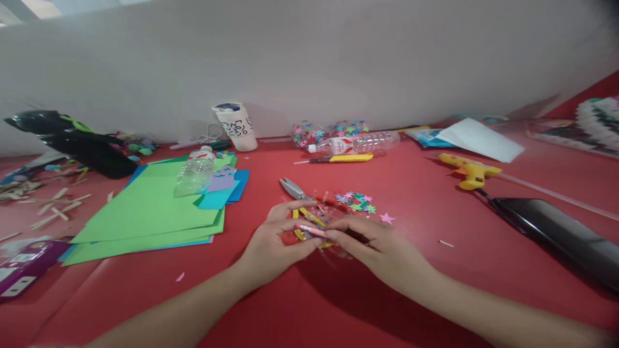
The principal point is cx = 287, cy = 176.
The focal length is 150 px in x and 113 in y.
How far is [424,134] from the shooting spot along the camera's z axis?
0.47 metres

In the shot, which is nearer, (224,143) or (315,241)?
(315,241)

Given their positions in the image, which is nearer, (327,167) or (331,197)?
(331,197)

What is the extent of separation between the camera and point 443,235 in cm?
24.1

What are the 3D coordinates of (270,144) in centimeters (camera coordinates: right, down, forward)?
(-6.0, -15.0, 54.6)

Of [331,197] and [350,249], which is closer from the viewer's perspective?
[350,249]

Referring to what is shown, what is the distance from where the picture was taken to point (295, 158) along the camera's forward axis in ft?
1.50

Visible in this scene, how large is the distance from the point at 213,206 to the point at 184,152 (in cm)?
36.0

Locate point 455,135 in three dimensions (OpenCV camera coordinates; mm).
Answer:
(441, -142, 401)

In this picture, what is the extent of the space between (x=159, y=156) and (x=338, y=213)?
0.63 meters

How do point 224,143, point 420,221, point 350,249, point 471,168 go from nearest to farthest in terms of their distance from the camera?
point 350,249 < point 420,221 < point 471,168 < point 224,143

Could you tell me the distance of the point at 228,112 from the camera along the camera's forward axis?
1.299 feet

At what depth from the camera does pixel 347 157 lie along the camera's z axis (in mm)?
417

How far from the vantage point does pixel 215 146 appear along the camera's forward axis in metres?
0.56

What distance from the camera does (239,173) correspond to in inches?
16.49

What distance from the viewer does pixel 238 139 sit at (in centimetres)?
49.0

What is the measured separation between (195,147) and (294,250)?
0.58m

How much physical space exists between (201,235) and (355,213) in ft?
0.94

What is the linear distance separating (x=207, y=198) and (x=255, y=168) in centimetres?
16.2

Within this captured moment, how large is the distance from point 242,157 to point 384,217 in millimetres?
426

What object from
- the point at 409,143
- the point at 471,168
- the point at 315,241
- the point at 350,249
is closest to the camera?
the point at 350,249

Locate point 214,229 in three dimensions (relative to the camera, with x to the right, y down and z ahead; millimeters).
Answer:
(-136, 130, 285)

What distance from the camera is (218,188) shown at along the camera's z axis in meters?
0.38
